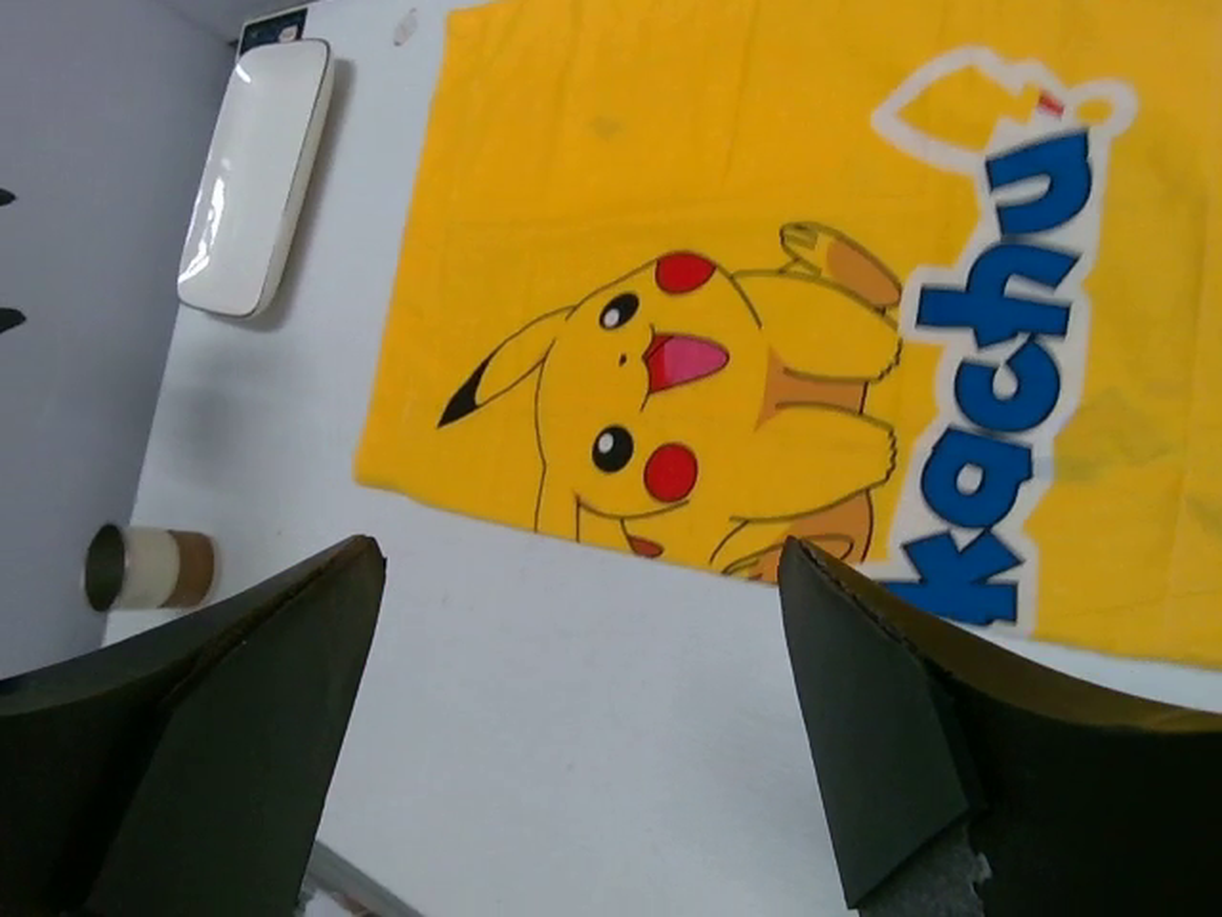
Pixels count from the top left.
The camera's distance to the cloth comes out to 39.4 centimeters.
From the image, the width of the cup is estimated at 6.8 centimeters.
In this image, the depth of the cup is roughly 60.6 centimeters.
